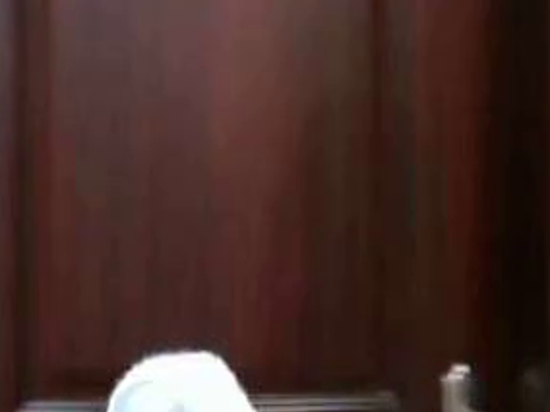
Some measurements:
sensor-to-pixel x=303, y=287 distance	720 mm
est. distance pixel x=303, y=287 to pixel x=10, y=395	343 mm
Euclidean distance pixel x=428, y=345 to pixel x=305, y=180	201 mm
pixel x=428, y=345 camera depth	736 mm
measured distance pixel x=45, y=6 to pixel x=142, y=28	109 mm
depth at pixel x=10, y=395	666 mm
